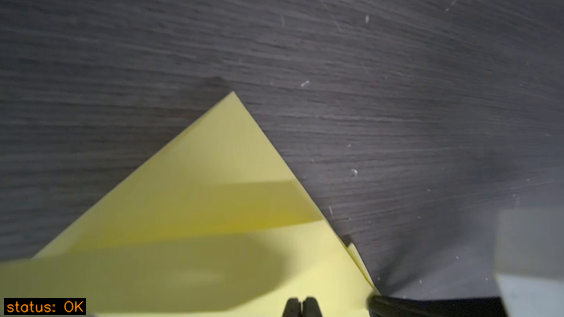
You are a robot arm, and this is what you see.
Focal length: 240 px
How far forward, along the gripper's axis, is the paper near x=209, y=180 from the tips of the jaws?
~29mm.
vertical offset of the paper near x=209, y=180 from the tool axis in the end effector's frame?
Up: 42mm.
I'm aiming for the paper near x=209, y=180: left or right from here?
Left.
